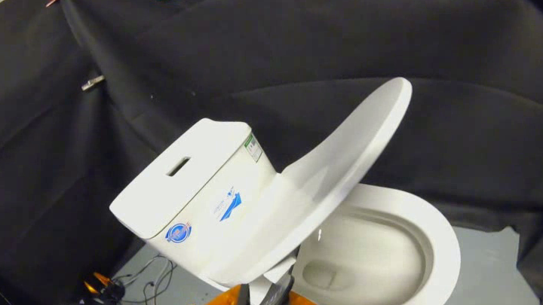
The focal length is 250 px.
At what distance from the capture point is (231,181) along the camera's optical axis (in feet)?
1.685

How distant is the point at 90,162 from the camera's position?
36.96 inches

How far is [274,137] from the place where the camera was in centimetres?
85.7

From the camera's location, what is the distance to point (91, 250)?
0.911 metres

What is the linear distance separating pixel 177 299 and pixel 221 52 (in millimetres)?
1080

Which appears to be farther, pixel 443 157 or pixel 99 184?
pixel 99 184

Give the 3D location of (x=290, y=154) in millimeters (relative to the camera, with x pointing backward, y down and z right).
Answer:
(-875, 5, 68)

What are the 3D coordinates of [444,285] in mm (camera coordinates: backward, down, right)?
(-249, 210, 266)

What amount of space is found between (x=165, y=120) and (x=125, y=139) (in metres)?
0.261

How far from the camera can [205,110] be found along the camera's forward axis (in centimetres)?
91.4

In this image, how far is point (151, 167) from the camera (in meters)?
0.560

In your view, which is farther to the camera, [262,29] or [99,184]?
[99,184]

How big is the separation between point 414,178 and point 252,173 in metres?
0.513

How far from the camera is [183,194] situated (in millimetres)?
441

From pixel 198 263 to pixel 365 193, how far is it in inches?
14.99

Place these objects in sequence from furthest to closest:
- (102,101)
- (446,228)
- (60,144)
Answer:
(102,101) → (60,144) → (446,228)

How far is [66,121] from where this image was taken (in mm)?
809

